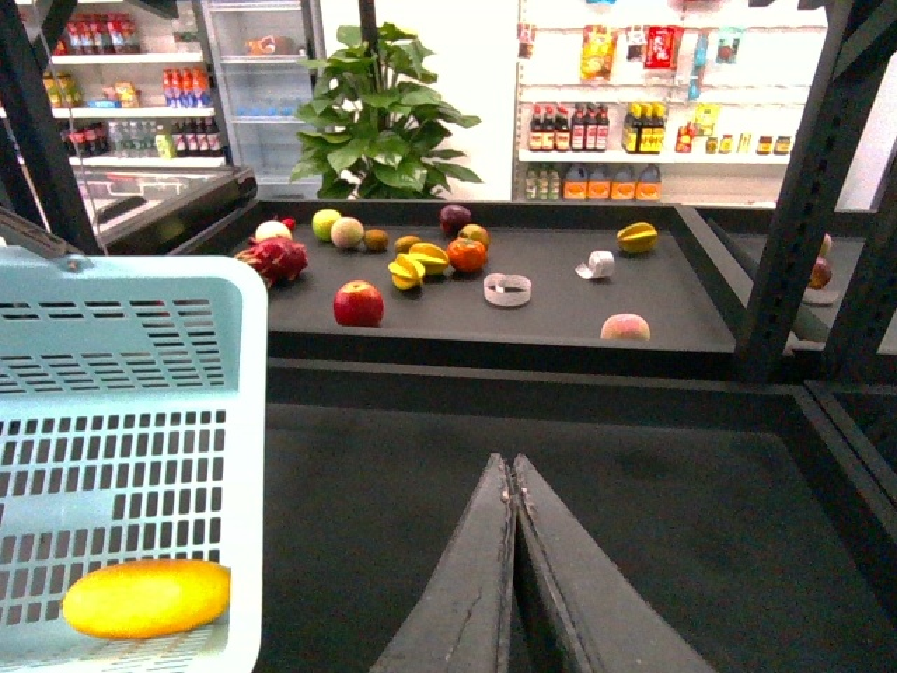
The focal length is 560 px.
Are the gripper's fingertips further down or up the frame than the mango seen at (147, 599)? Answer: Up.
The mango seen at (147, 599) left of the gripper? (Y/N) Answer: Y.
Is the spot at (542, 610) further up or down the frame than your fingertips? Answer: Down.
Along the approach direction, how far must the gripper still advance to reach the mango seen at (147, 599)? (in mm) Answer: 178 millimeters.
